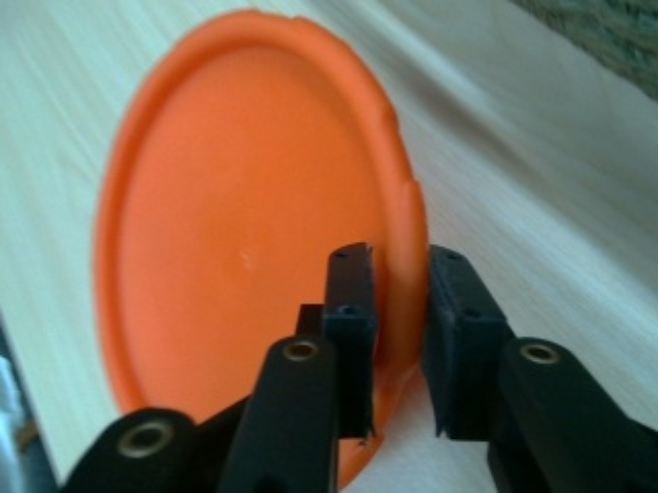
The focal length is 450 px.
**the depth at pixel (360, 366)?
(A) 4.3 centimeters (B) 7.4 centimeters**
(B)

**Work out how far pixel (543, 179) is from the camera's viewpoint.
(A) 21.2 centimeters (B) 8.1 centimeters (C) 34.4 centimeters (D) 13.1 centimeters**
(D)

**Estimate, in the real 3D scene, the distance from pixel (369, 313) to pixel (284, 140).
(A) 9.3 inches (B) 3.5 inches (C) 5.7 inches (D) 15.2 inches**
(B)

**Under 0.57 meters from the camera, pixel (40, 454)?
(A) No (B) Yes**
(B)

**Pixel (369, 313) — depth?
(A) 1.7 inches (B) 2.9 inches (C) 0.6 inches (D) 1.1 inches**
(B)

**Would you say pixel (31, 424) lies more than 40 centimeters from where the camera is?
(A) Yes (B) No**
(B)

